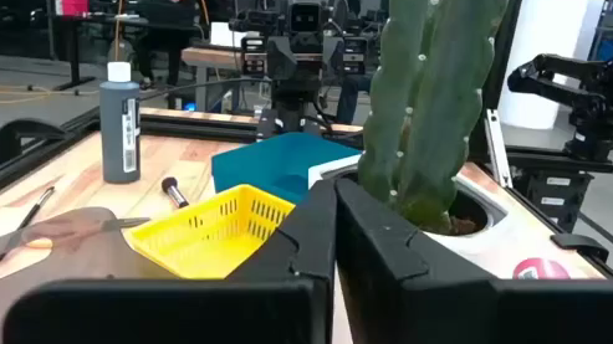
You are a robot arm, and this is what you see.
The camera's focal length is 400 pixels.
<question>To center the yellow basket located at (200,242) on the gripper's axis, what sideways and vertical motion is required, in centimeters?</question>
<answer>11.3 to the left / 19.4 down</answer>
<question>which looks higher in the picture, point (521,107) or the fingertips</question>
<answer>point (521,107)</answer>
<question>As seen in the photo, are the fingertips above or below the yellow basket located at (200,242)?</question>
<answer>above</answer>
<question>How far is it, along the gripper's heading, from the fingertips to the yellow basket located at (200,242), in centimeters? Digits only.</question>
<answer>25.0</answer>
